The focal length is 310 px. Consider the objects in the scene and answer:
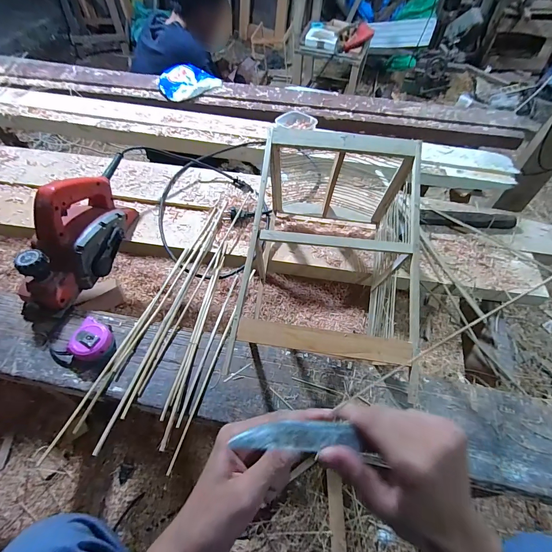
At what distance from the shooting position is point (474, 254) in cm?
64.2

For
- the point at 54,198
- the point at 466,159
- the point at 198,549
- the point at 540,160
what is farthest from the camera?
the point at 540,160

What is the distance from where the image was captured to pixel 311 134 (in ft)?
1.478

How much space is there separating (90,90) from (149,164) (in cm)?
48.6

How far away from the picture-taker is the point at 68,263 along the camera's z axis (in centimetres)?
53.1

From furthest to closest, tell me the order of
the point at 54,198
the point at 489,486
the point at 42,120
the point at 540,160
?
the point at 540,160, the point at 42,120, the point at 54,198, the point at 489,486

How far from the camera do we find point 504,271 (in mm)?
622

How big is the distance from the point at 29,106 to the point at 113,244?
72.5 centimetres

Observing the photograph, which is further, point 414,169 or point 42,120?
point 42,120

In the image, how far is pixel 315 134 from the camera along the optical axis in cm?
45.2

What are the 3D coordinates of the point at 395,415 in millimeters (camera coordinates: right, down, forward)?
(99, 116, 259)

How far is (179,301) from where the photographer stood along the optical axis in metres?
0.544

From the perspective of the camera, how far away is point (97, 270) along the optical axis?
56.2 centimetres

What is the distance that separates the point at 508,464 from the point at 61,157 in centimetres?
109.2

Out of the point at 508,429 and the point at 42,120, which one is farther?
the point at 42,120

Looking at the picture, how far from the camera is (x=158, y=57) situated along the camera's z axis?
3.903 feet

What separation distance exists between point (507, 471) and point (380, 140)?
480 millimetres

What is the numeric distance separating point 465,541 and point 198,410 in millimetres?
330

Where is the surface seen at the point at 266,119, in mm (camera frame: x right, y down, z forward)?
(-28, -466, 925)

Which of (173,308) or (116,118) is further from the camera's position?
(116,118)

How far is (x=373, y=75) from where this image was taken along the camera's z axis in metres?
2.249

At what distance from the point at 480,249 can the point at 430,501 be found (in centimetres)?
57.1

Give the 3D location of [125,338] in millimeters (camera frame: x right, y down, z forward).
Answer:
(-242, 100, 501)
